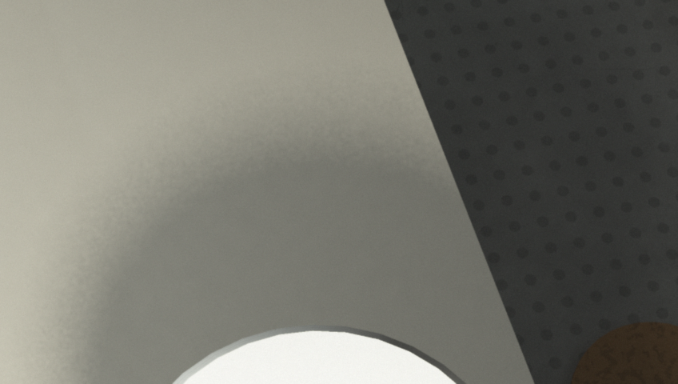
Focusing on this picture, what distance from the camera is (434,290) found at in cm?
38.2

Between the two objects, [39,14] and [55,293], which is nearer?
[55,293]

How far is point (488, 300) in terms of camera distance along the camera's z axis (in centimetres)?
38.1

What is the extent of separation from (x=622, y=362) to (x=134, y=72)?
48.4 centimetres

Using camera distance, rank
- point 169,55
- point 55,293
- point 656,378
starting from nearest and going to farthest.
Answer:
point 55,293, point 169,55, point 656,378

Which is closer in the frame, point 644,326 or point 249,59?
point 249,59

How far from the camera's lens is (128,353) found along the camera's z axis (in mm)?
369

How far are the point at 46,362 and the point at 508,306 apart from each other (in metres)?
0.502

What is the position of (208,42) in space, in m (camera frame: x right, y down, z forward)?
(-0.035, -0.040, 0.410)

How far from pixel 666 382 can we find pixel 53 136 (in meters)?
0.508

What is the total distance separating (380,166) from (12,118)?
0.315 feet

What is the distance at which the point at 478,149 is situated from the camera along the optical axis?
34.82 inches

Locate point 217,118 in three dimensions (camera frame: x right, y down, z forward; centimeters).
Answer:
(-3.2, -1.9, 40.0)

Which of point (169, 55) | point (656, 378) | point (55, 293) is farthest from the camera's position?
point (656, 378)

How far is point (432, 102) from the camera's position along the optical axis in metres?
0.897

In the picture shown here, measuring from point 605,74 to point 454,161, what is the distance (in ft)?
0.365

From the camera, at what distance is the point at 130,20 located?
412mm

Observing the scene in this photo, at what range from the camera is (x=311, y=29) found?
0.415 m

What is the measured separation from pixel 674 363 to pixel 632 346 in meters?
0.024

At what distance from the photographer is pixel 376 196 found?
1.288ft

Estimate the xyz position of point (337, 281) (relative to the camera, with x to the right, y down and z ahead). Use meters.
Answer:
(0.000, 0.022, 0.381)

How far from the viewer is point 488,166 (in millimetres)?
880

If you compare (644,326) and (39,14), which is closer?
(39,14)
